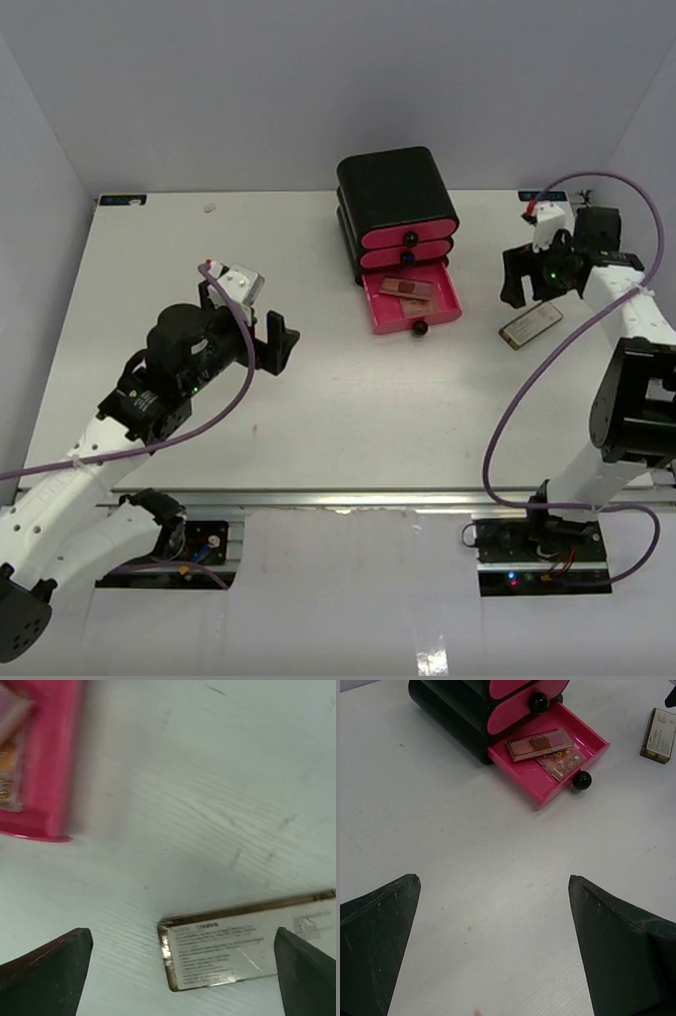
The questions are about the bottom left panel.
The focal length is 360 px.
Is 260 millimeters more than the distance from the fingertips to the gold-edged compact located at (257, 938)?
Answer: Yes.
